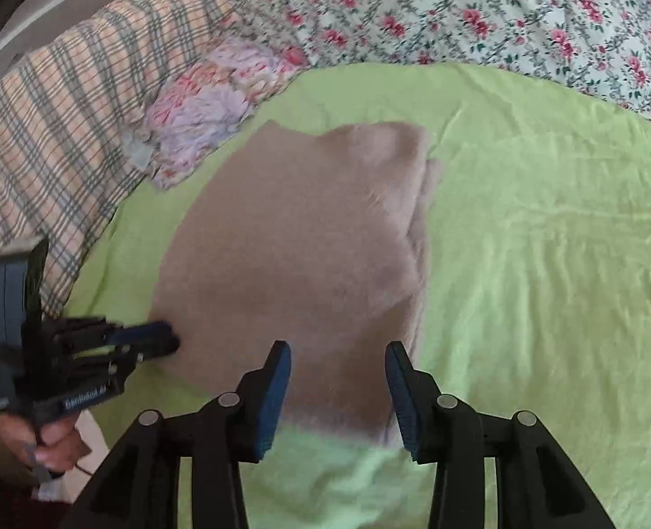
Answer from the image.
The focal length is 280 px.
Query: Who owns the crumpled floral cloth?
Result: Can't tell from the photo.
Query: distance from camera to the garment seen at (x=294, y=249)? Measure in centimetres.
Result: 19.0 centimeters
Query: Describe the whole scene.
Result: A folded brownish-pink fabric item lies on a light green sheet, with plaid and floral fabrics around the top and left. Black gripper jaws reach in from the bottom edge. At the left, a hand is holding another black gripper device.
Query: depth from camera for the spot at pixel (x=431, y=388)
Measure in centimetres.
Result: 8.1 centimeters
Query: distance from camera to the spot at pixel (x=290, y=455)? Measure in centimetres.
Result: 14.8 centimeters
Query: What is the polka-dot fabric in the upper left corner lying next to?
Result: The fabric in the upper left is plaid, not polka-dot, and it lies next to a crumpled floral cloth.
Query: Which one is closer to the lens, the spot at pixel (x=325, y=184) or the spot at pixel (x=437, y=56), in this image?
Result: the spot at pixel (x=325, y=184)
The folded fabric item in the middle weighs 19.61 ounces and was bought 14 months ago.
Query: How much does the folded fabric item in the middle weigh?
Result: 19.61 ounces
